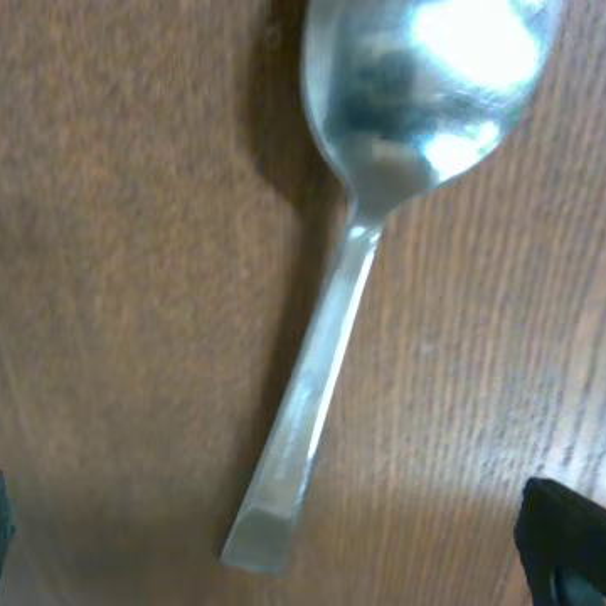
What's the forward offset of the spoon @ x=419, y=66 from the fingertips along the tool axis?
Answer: About 3.0 cm.
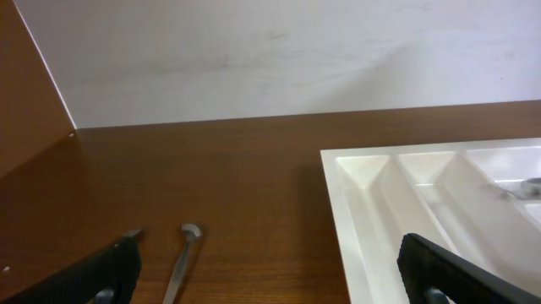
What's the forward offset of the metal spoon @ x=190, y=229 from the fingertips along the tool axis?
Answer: About 19.1 cm.
